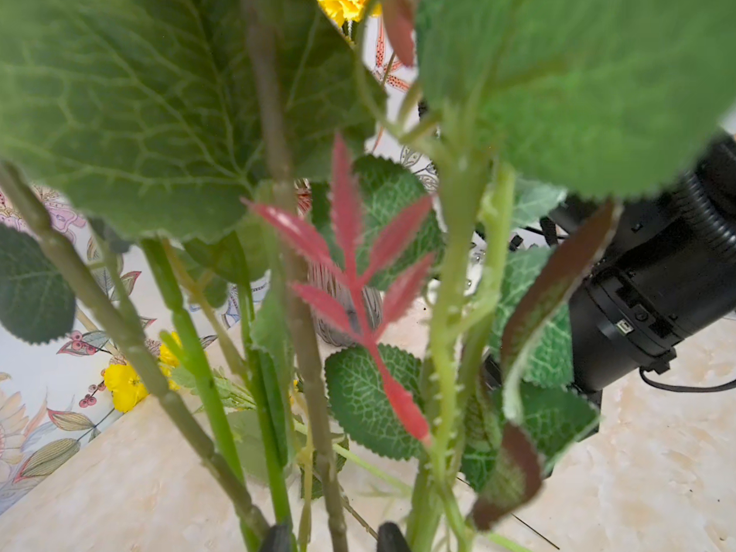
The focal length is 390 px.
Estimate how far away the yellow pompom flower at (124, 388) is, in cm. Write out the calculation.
Physical span ≈ 6.2 cm
Edge pixels: (110, 365), (135, 405)
Apparent span = √((135 − 110)² + (405 − 365)²) = 47 px
Distance = focal length × physical span ÷ apparent span = 390 × 6.2 ÷ 47 = 51.4 cm
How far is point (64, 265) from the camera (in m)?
0.074
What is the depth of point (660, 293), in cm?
19.6
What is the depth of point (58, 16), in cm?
4.9
